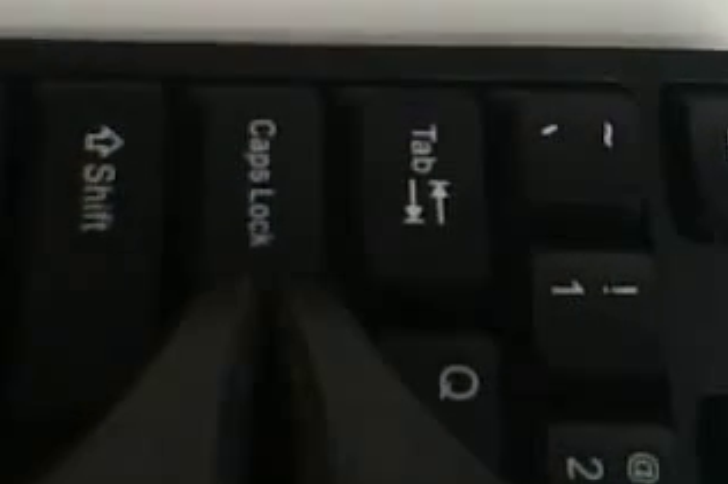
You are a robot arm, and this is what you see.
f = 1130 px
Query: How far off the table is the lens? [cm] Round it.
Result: 14 cm
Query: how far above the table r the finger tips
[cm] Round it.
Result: 2 cm
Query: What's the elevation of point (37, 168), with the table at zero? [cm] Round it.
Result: 2 cm
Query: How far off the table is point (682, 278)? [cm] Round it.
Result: 2 cm
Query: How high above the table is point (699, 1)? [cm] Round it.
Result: 0 cm
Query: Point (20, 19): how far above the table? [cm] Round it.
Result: 0 cm
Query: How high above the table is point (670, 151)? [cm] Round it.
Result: 2 cm
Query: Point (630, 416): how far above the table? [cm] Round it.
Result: 2 cm
